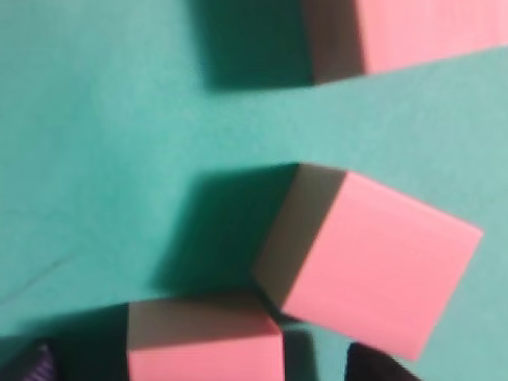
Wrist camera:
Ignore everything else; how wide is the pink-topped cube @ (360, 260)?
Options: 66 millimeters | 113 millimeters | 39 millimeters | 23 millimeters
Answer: 39 millimeters
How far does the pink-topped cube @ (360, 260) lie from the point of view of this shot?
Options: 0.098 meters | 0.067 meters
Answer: 0.098 meters
